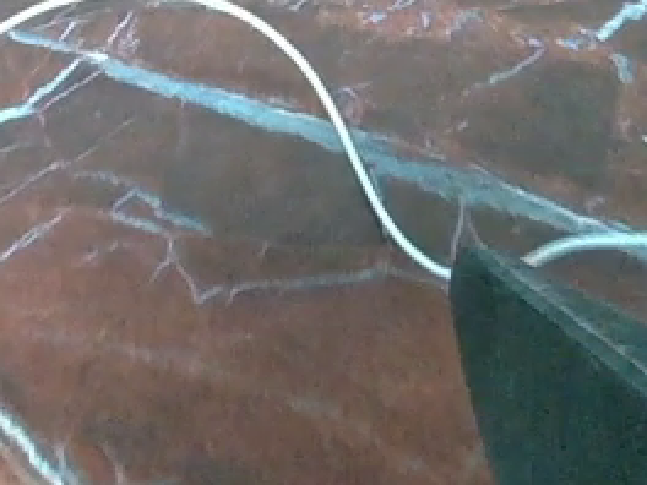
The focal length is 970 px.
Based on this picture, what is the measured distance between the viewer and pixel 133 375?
21.3 cm

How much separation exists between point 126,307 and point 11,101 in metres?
0.067

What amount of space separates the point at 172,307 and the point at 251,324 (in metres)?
0.018

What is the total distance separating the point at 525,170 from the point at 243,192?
65 millimetres

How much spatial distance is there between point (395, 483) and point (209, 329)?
0.167 feet

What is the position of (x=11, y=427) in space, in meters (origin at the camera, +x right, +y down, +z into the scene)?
(-0.069, 0.041, 0.210)

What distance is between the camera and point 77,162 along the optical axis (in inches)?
9.23

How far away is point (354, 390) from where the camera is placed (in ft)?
0.690

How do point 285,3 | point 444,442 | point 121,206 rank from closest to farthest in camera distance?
point 444,442 < point 121,206 < point 285,3

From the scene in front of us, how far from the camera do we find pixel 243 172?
0.231 m

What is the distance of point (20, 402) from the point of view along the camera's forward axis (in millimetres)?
212

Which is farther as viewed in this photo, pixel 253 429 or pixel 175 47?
pixel 175 47

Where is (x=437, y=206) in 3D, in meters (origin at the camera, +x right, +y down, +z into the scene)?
(0.025, -0.009, 0.226)

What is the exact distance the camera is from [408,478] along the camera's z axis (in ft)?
0.667

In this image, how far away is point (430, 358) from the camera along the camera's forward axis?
0.697 feet

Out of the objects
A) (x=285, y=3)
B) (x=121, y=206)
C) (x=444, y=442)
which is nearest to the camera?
(x=444, y=442)

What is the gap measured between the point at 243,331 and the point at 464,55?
0.288ft

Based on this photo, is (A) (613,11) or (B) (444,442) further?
(A) (613,11)

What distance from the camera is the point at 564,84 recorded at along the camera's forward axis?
0.237 metres

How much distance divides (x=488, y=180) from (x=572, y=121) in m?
0.025

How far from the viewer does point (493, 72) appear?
0.785 feet

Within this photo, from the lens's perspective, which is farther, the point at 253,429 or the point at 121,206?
the point at 121,206

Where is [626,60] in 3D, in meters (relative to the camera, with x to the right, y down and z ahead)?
(0.071, -0.044, 0.239)
